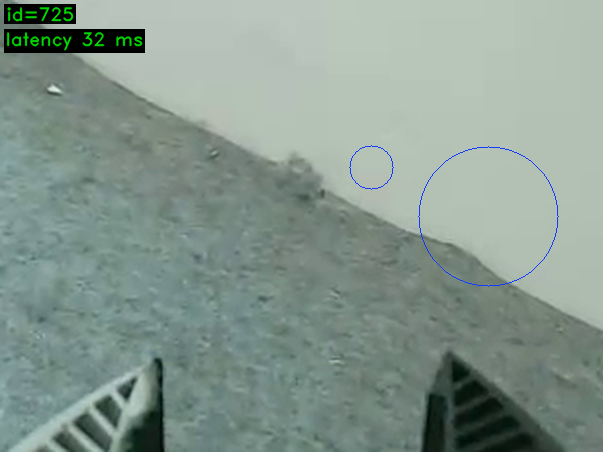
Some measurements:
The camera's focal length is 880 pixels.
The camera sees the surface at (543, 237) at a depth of 474 mm.
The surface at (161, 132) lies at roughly 507 mm from the camera.
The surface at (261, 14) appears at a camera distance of 497 mm.
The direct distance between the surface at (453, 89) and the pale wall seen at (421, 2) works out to 47 mm.
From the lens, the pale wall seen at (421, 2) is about 459 mm away.
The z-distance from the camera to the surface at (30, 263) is 364 mm.
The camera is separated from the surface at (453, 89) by 467 mm.
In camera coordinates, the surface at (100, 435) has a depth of 108 mm.
